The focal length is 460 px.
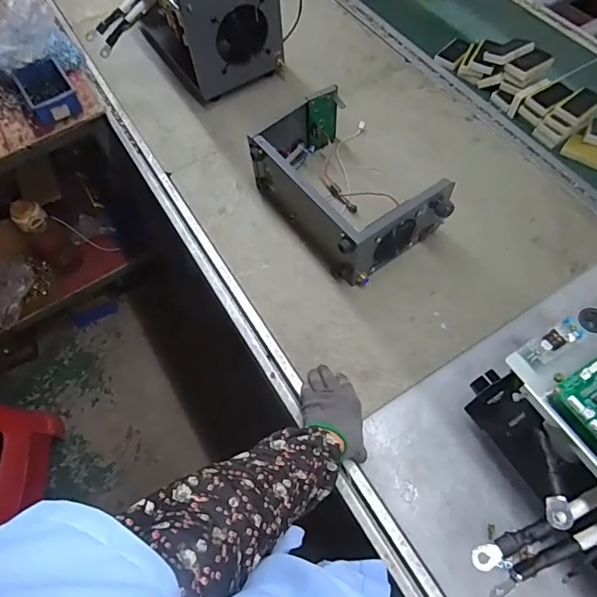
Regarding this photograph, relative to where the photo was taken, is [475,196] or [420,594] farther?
[475,196]

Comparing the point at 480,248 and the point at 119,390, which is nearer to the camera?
the point at 480,248

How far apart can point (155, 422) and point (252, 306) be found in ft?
2.779

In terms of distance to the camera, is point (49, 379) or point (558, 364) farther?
point (49, 379)

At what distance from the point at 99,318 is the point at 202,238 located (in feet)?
3.095

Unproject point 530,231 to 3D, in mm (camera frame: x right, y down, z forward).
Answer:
(410, -119, 810)

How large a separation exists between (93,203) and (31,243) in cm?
20.7

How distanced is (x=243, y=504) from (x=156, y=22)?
114.9 cm

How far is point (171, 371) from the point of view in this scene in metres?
1.411

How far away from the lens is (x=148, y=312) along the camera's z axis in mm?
1459

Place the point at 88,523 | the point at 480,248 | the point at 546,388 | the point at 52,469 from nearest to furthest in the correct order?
the point at 88,523
the point at 546,388
the point at 480,248
the point at 52,469

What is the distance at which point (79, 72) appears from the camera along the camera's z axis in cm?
102.3

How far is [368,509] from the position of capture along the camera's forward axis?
0.609 meters

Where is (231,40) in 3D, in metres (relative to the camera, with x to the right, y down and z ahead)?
(-0.133, -0.508, 0.902)

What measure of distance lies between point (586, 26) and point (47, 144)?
1.272m

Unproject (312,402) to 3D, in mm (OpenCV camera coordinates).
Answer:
(19, 138, 609)

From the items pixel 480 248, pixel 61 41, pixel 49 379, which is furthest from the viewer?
pixel 49 379

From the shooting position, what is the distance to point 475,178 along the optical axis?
857 mm

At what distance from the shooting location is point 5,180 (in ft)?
4.509

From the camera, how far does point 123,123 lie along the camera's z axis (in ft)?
3.241

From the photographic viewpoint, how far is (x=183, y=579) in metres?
0.274

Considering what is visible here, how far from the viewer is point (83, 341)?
157.0 cm

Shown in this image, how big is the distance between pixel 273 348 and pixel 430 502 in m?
0.308
